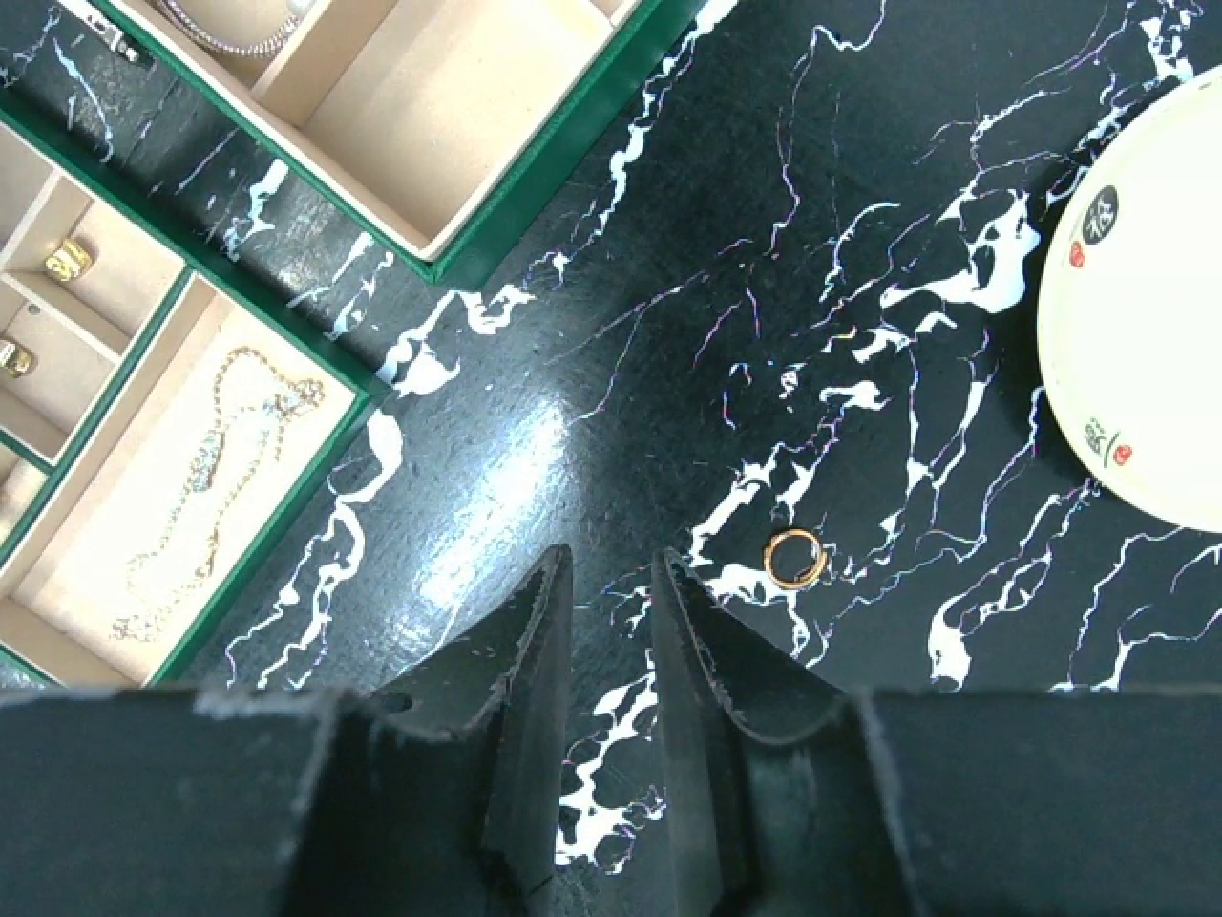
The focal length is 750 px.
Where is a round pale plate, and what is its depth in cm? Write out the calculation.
Location: (1146, 342)
Opposite edges: (1129, 125), (1129, 503)
Size in pixels = 503 - 125 = 378 px
Physical size: about 12.0 cm
Distance = focal length * physical size / size in pixels = 750 * 12.0 / 378 = 23.8 cm
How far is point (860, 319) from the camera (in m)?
0.255
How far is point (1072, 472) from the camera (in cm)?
26.5
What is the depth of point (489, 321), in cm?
25.6
